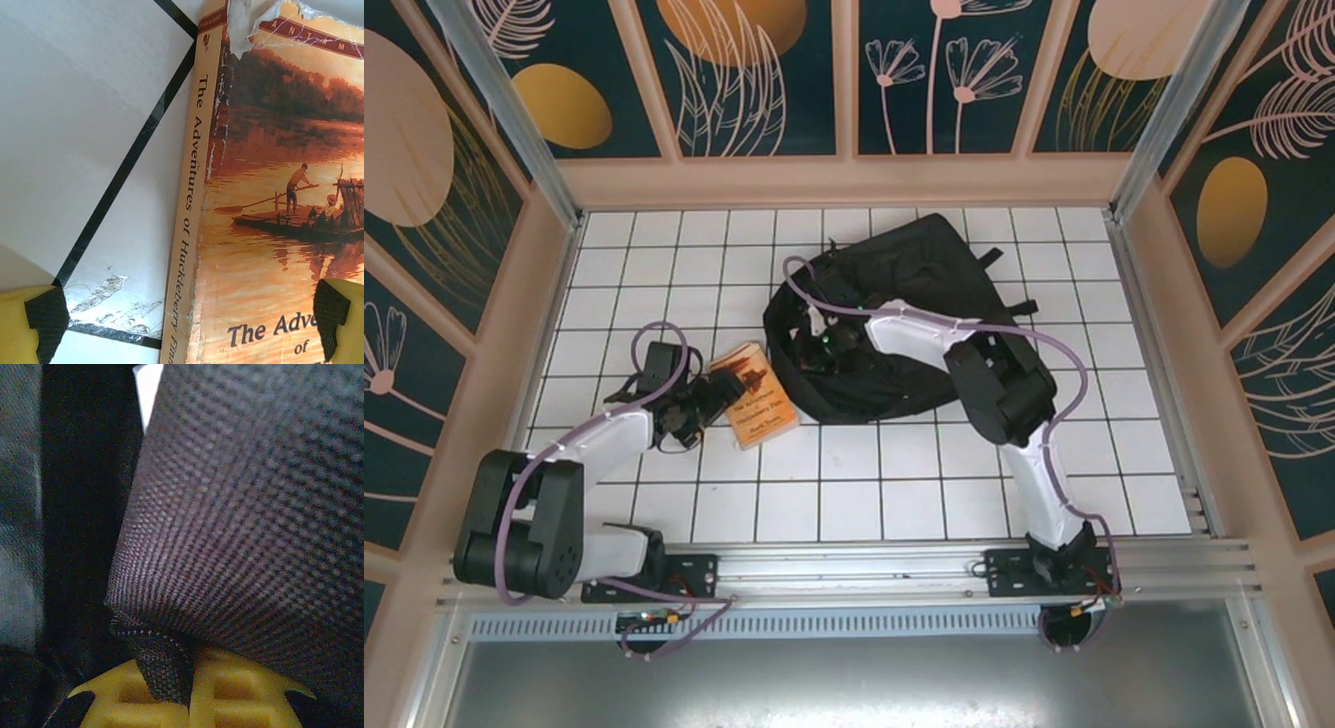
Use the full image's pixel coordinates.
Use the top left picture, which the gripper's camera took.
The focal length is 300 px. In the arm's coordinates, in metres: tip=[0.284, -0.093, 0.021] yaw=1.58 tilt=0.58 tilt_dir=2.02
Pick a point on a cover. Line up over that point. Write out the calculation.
Cover: at (306, 152)
Going straight down, the gripper lands at: (187, 293)
Gap right in the image: about 0.041 m
Gap up in the image: about 0.043 m
Image right, in the arm's axes = (cos(yaw), sin(yaw)) = (cos(1.58), sin(1.58)) = (-0.009, 1.000)
Image up, in the arm's axes = (-sin(yaw), cos(yaw)) = (-1.000, -0.009)
Move = gap right * image right + gap up * image up = 0.041 * (-0.009, 1.000) + 0.043 * (-1.000, -0.009) = (-0.043, 0.041) m
Target = tip + move = (0.284, -0.093) + (-0.043, 0.041) = (0.241, -0.052) m
Length of the move = sqrt((-0.043)^2 + 0.041^2) = 0.059 m
Lined up before the move (within 0.02 m)? 0.059 >= 0.02, so no
